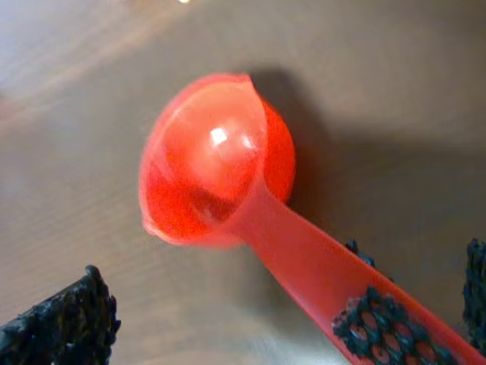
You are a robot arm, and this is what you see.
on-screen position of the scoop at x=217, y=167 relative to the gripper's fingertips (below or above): above
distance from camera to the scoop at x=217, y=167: 15.1 cm
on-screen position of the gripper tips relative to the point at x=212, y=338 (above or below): above
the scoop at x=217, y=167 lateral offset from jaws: left 2.5 cm
